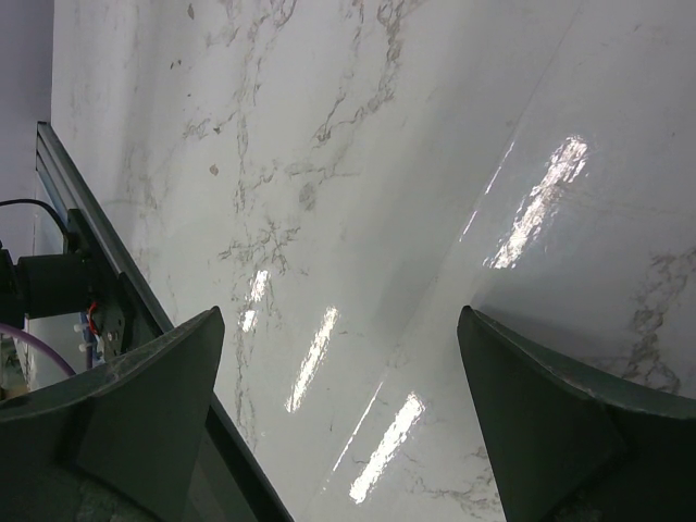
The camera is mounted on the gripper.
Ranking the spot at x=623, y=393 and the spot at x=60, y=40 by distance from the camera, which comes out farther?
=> the spot at x=60, y=40
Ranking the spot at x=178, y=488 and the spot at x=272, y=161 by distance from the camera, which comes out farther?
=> the spot at x=272, y=161
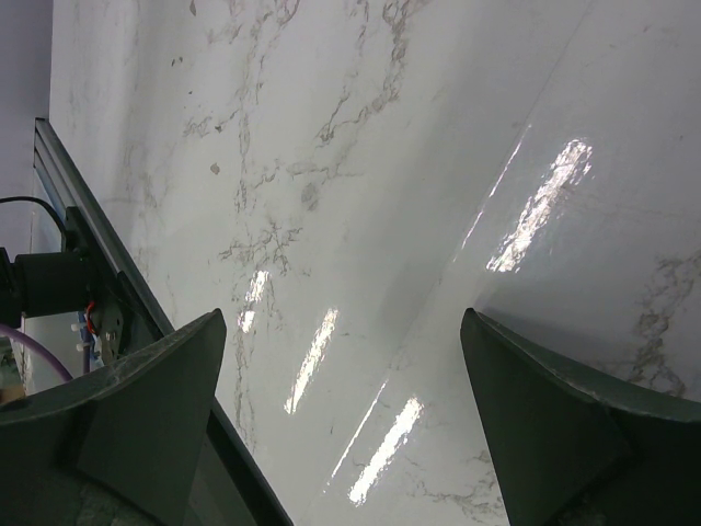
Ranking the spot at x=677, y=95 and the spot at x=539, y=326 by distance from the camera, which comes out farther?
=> the spot at x=539, y=326
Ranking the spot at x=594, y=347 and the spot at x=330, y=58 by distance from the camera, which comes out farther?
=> the spot at x=330, y=58
